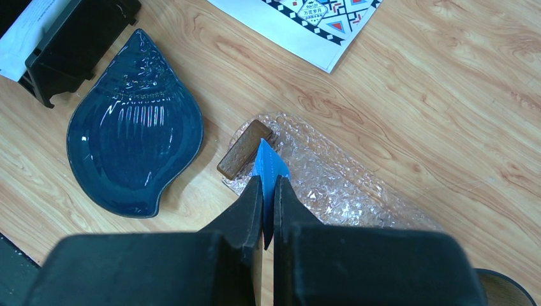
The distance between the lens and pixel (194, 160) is 33.4 centimetres.
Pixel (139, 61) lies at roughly 32.2 centimetres from the camera.
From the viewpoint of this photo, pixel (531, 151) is 30.6 centimetres away.
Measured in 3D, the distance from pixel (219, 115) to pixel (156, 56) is 9.9 centimetres.
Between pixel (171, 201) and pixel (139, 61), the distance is 17.2 centimetres.
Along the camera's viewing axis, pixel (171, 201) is 33.3 centimetres out.
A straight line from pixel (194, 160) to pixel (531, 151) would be 38.8 centimetres long.
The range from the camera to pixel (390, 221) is 31.1 centimetres.
